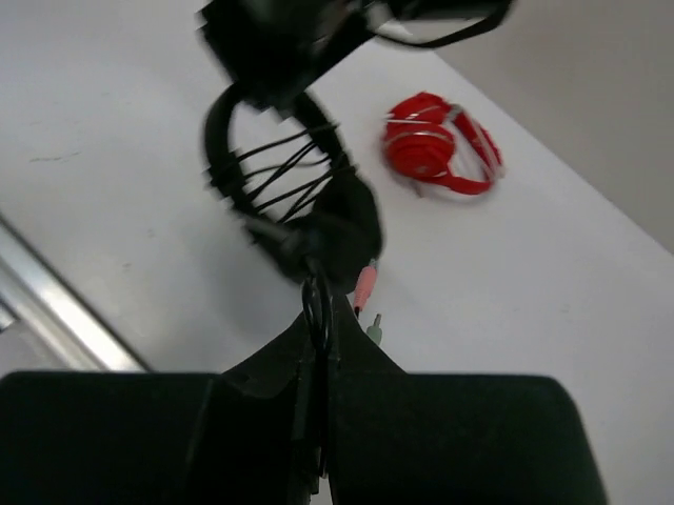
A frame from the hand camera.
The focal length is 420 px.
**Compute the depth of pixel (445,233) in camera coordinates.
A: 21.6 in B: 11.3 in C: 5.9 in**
A

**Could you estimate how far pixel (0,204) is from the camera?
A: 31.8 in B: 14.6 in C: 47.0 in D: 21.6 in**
B

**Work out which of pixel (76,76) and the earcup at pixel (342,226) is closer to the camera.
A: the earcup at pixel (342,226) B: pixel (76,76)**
A

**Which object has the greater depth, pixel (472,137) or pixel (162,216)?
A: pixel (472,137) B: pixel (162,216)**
A

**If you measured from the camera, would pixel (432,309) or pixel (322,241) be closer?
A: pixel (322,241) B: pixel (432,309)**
A

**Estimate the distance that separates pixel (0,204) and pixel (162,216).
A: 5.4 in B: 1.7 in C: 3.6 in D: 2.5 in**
A

